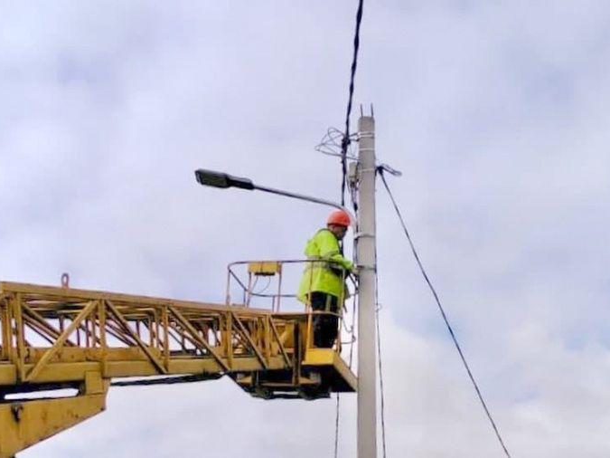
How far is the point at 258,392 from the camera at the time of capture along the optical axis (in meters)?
13.2

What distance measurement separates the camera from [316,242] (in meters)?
13.0

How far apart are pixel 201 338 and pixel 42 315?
6.49 feet

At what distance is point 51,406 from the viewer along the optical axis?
27.3ft

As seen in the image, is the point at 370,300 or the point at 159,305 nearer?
the point at 159,305

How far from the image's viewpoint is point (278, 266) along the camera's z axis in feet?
42.2

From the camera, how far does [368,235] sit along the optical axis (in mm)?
12325

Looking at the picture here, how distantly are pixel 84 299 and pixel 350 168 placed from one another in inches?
203

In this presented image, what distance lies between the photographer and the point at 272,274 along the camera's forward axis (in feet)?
42.3

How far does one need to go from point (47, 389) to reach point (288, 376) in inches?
173

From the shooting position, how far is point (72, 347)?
9025 mm

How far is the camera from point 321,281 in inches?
502

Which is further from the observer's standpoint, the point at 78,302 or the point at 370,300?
the point at 370,300

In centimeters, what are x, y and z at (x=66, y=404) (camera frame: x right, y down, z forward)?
(-236, 173, 852)

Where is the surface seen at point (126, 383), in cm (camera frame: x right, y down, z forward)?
(-209, 181, 1011)

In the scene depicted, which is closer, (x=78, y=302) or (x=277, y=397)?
(x=78, y=302)

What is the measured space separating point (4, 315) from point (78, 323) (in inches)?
32.5

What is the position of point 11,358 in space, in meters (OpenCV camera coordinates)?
(-2.78, 1.23, 8.14)

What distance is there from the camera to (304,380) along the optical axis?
12.6 m

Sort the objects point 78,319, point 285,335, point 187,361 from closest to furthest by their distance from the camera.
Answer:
point 78,319, point 187,361, point 285,335

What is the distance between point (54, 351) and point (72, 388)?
2.89 feet

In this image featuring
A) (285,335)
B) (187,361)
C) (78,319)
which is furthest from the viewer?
(285,335)

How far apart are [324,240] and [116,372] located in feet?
14.8
